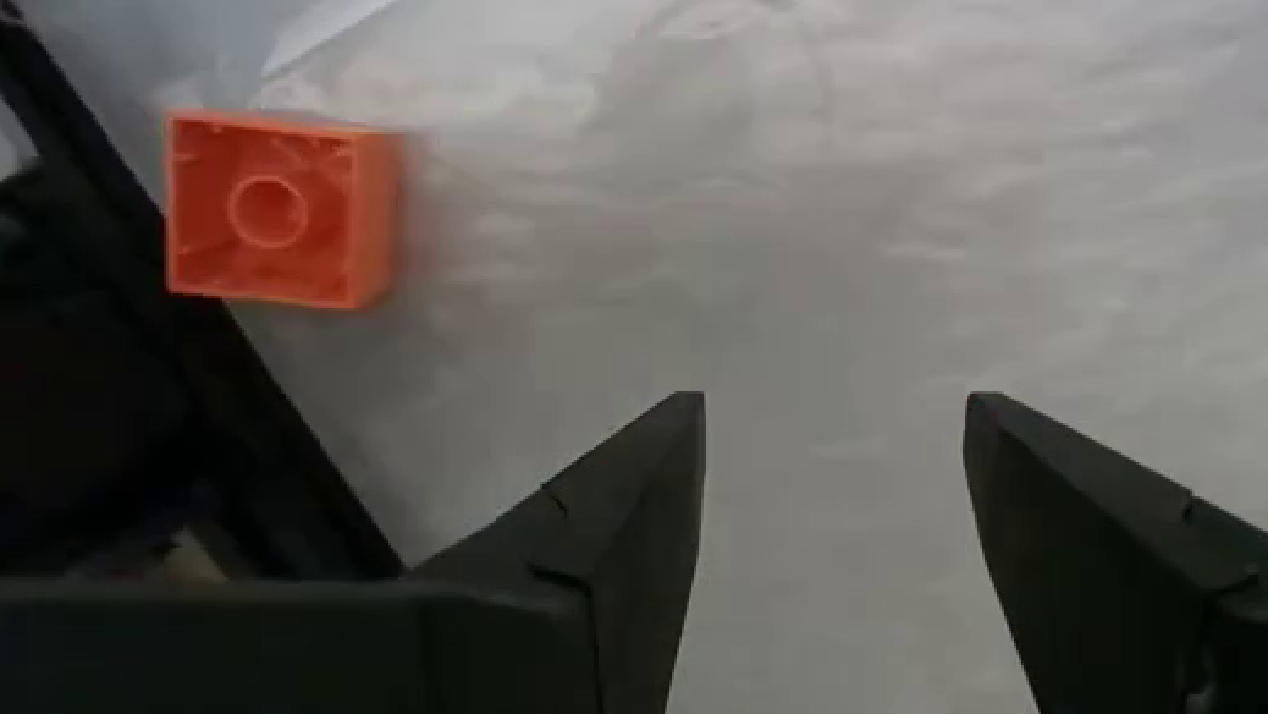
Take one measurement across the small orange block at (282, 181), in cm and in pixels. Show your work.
True size ≈ 3.3 cm
Edge pixels: (278, 302), (285, 114)
Apparent size = √((285 − 278)² + (302 − 114)²) = 188 px
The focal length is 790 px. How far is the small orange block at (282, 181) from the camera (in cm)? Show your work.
Depth = focal length × true size / apparent size = 790 × 3.3 / 188 = 13.9 cm
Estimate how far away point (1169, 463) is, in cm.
19.3
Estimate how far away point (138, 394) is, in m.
0.141
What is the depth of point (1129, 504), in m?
0.070
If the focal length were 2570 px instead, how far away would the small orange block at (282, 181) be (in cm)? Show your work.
Depth = focal length × true size / apparent size = 2570 × 3.3 / 188 = 45.1 cm
